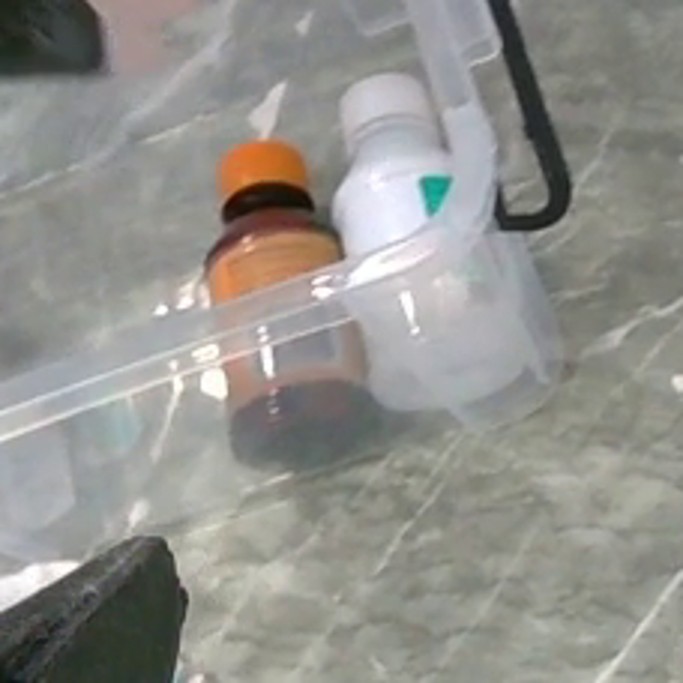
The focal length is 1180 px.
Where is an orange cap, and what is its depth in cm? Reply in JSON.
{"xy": [253, 163], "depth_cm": 36.8}
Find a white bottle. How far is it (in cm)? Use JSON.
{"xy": [450, 342], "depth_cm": 32.0}
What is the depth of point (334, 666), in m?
0.353
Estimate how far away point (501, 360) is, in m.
0.343
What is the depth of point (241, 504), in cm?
37.5
